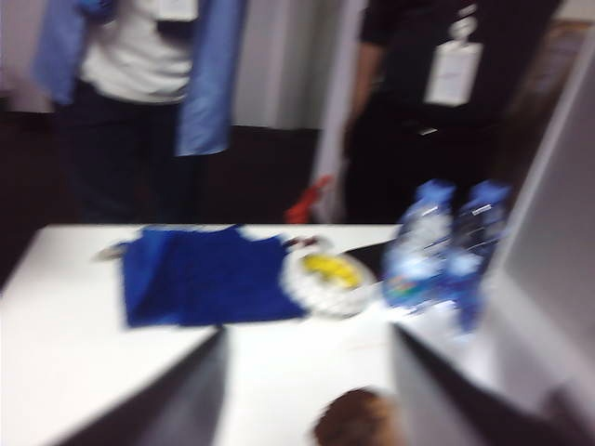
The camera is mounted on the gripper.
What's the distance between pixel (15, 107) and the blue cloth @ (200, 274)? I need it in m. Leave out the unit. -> 3.49
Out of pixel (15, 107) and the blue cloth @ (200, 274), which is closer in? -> blue cloth @ (200, 274)
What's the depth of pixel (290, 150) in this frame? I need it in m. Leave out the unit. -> 3.06
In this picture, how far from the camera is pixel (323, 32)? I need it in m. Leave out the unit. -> 3.16
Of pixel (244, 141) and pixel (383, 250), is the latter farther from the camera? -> Nope.
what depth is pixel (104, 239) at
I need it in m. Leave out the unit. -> 0.59
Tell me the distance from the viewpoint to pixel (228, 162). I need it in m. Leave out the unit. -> 2.75
